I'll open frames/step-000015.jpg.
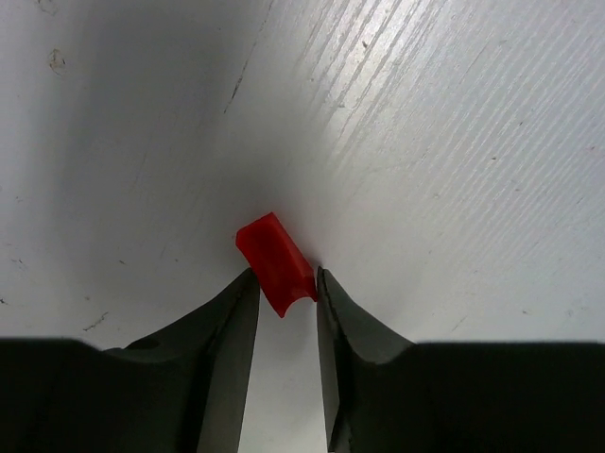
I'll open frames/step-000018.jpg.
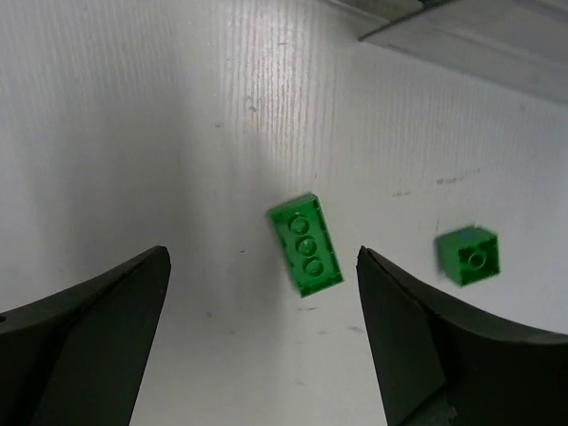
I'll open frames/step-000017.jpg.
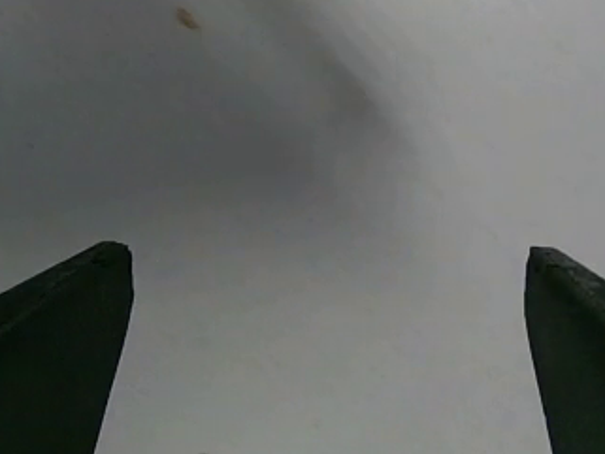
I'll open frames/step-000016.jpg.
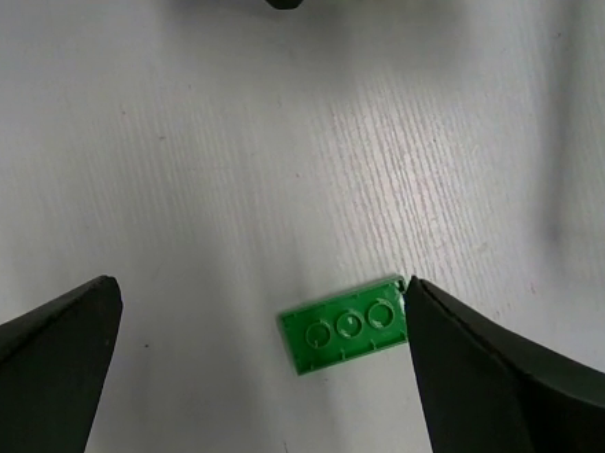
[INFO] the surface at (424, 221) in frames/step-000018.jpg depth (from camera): 26.5 centimetres
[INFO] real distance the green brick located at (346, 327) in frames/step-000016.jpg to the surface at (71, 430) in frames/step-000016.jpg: 17.1 centimetres
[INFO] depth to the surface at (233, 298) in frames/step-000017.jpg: 23.8 centimetres
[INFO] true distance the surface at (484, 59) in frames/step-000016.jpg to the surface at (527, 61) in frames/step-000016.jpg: 2.1 centimetres
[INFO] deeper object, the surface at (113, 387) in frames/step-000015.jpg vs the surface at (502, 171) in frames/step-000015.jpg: the surface at (502, 171) in frames/step-000015.jpg
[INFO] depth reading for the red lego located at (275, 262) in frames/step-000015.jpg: 13.2 centimetres
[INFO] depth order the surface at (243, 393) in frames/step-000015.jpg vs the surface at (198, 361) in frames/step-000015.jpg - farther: the surface at (243, 393) in frames/step-000015.jpg
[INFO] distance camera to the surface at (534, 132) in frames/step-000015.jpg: 12.8 centimetres
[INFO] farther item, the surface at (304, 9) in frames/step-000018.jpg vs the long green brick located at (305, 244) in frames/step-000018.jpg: the long green brick located at (305, 244) in frames/step-000018.jpg
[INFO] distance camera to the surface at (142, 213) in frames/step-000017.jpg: 21.9 centimetres
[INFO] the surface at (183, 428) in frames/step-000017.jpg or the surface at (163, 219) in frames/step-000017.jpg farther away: the surface at (183, 428) in frames/step-000017.jpg
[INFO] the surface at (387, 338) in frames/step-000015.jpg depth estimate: 7.9 centimetres
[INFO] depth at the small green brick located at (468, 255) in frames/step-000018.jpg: 25.6 centimetres
